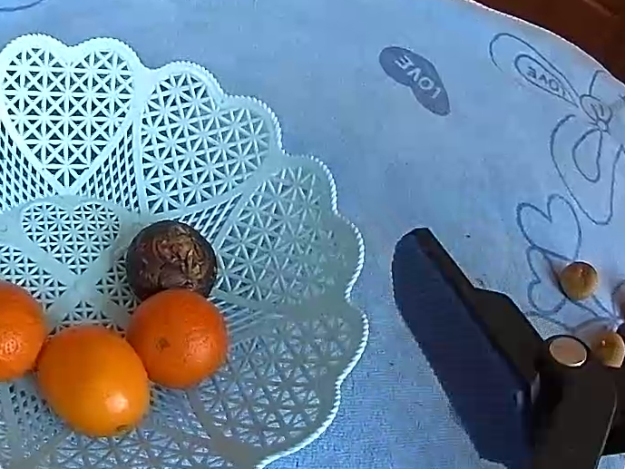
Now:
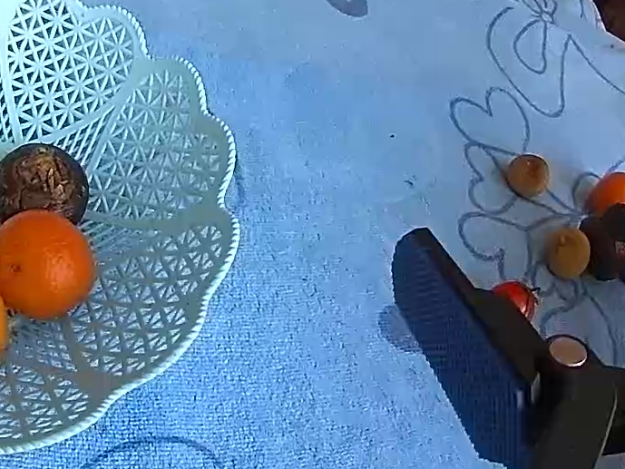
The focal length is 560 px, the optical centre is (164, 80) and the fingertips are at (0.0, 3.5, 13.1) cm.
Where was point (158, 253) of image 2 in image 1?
[282, 336]
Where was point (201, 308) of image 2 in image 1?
[335, 393]
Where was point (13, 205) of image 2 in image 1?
[151, 280]
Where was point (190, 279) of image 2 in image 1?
[318, 364]
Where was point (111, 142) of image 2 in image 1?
[236, 226]
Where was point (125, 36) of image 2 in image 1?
[262, 128]
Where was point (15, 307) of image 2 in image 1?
[157, 379]
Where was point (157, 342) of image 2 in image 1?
[292, 419]
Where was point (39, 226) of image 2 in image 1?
[184, 305]
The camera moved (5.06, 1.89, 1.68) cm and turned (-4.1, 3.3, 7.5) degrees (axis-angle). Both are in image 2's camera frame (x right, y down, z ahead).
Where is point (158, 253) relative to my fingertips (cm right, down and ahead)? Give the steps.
In image 1: (282, 336)
Lens distortion: too large to triangulate
Depth by eye ≈ 19.6 cm
Right of the camera ≈ -0.2 cm
Down from the camera ≈ 6.3 cm
From the fingertips = (right, down, depth) − fingertips = (-0.2, 6.3, 19.6) − (0.0, 3.5, 13.1) = (-0.2, 2.8, 6.5) cm
Is that point where the fingertips would close? no
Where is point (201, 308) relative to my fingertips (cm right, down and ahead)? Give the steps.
In image 1: (335, 393)
Lens distortion: too large to triangulate
Depth by eye ≈ 15.8 cm
Right of the camera ≈ 1.1 cm
Down from the camera ≈ 6.9 cm
From the fingertips = (right, down, depth) − fingertips = (1.1, 6.9, 15.8) − (0.0, 3.5, 13.1) = (1.1, 3.4, 2.7) cm
Is that point where the fingertips would close? no
